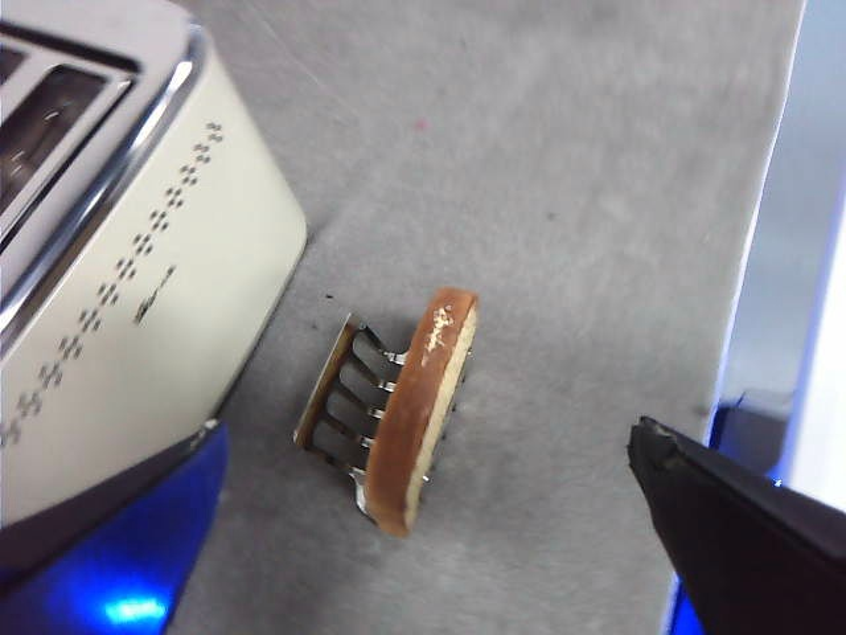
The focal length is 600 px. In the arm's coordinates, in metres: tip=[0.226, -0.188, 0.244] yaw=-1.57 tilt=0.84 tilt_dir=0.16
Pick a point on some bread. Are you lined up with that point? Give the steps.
Bread: at (419, 409)
Where the gripper would land if lowered vertically: (507, 553)
Offset right in the picture ~ -0.024 m
Offset up in the picture ~ 0.042 m
Picture right, in the arm's axes = (cos(yaw), sin(yaw)) = (cos(-1.57), sin(-1.57)) = (0.001, -1.000)
Picture up, in the arm's axes = (-sin(yaw), cos(yaw)) = (1.000, 0.001)
Move = offset right * picture right + offset up * picture up = -0.024 * (0.001, -1.000) + 0.042 * (1.000, 0.001) = (0.042, 0.024) m
Target = tip + move = (0.226, -0.188) + (0.042, 0.024) = (0.268, -0.164) m
Length of the move = sqrt(0.042**2 + 0.024**2) = 0.048 m
Lined up (within 0.02 m)? 0.048 >= 0.02, so no
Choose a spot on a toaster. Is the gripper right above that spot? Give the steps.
Toaster: at (118, 304)
Where the gripper would land if lowered vertically: (507, 553)
Offset right in the picture ~ -0.161 m
Offset up in the picture ~ 0.095 m
Picture right, in the arm's axes = (cos(yaw), sin(yaw)) = (cos(-1.57), sin(-1.57)) = (0.001, -1.000)
Picture up, in the arm's axes = (-sin(yaw), cos(yaw)) = (1.000, 0.001)
Move = offset right * picture right + offset up * picture up = -0.161 * (0.001, -1.000) + 0.095 * (1.000, 0.001) = (0.095, 0.161) m
Target = tip + move = (0.226, -0.188) + (0.095, 0.161) = (0.321, -0.027) m
Length of the move = sqrt(0.095**2 + 0.161**2) = 0.187 m
Lined up (within 0.02 m)? 0.187 >= 0.02, so no
